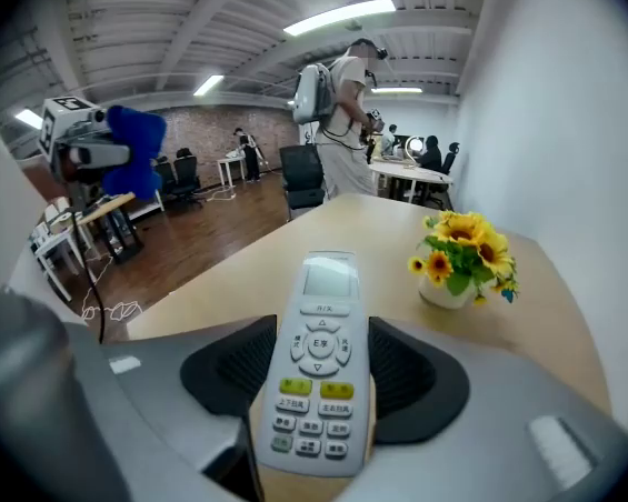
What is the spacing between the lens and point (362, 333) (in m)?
0.089

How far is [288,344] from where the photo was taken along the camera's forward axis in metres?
0.086

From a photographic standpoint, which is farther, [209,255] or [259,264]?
[209,255]

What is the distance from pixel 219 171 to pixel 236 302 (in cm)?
491.3

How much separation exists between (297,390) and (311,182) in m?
1.949

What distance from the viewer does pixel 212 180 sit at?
3951mm

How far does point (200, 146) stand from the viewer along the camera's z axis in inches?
131.31

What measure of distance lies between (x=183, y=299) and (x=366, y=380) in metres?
0.399

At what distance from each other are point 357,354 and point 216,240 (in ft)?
7.080

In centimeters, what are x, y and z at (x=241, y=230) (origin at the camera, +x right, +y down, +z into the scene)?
(-92.0, -25.1, 203.6)

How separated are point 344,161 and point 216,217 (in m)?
2.258

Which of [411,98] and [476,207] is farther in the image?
[411,98]

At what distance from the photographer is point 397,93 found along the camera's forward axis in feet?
9.961

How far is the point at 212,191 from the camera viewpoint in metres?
3.777

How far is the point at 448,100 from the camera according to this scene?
231.4 centimetres

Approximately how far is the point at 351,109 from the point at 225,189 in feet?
12.911

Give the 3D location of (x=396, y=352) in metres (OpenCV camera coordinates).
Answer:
(0.036, 0.046, 0.064)

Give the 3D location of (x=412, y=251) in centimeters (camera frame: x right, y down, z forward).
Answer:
(27.6, 0.5, 42.4)

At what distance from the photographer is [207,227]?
2166mm

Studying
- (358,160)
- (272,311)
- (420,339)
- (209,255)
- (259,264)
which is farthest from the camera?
(209,255)

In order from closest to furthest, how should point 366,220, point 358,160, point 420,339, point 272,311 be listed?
point 420,339
point 272,311
point 366,220
point 358,160

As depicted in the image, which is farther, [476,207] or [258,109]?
[258,109]

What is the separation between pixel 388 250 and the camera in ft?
1.427
